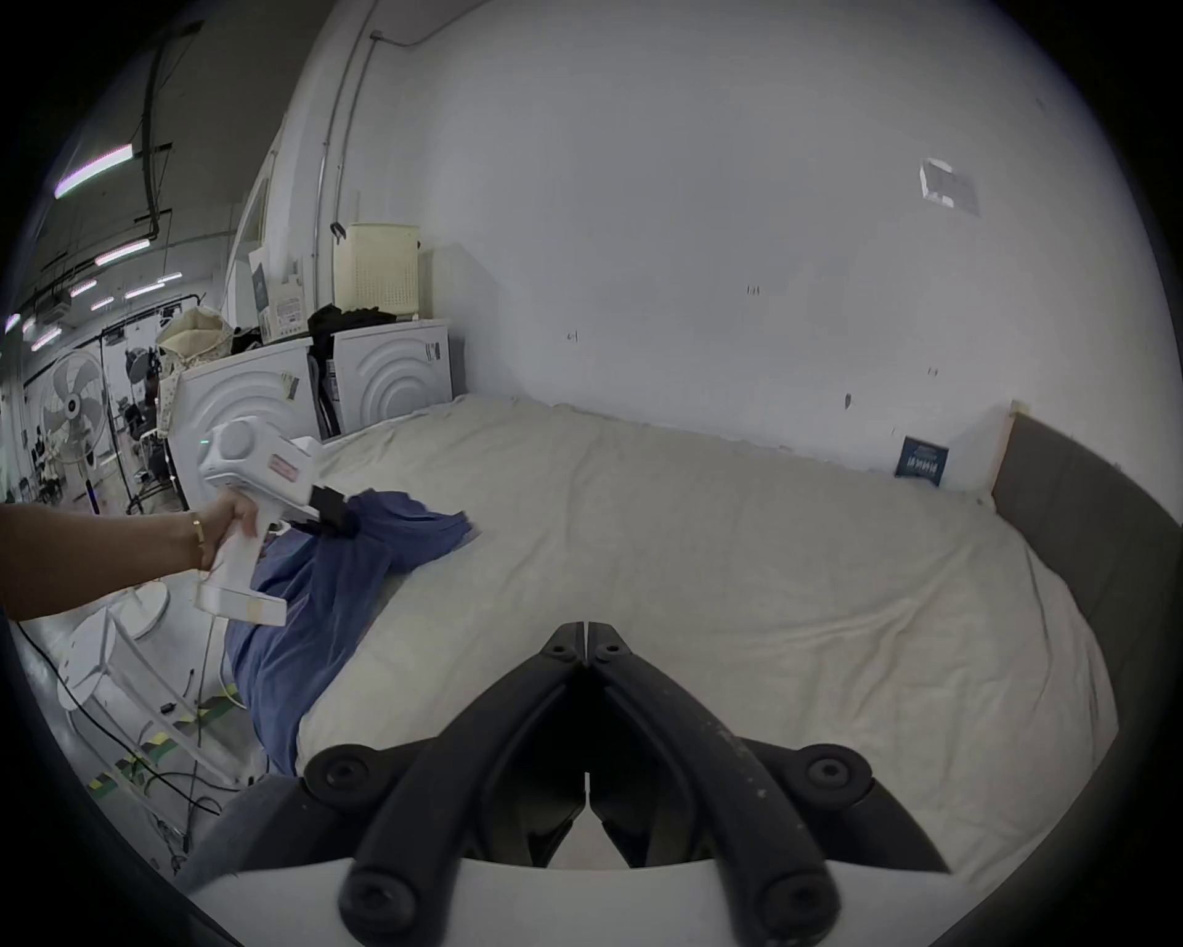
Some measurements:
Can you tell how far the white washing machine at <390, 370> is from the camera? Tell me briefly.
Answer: It's 46.9 inches away.
